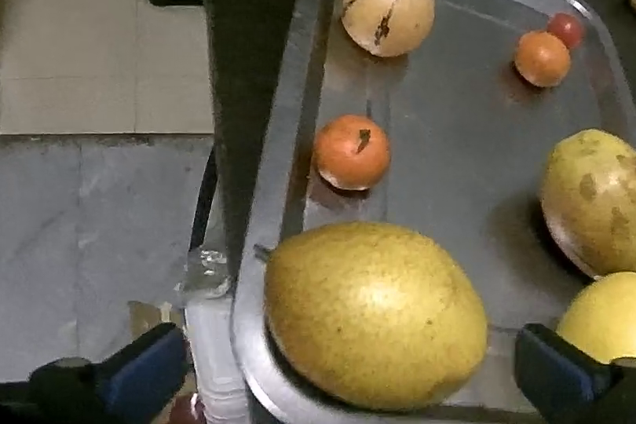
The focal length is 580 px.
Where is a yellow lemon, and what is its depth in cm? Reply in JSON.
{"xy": [633, 327], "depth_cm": 18.2}
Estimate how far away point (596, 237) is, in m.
0.23
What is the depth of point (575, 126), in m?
0.32
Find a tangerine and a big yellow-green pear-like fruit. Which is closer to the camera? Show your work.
Tangerine: pixel (352, 152), depth ≈ 22.1 cm
Big yellow-green pear-like fruit: pixel (374, 315), depth ≈ 15.7 cm
Compare the depths: 15.7 < 22.1
Closer: big yellow-green pear-like fruit
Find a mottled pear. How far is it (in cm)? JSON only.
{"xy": [601, 201], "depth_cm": 22.2}
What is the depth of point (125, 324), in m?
0.90
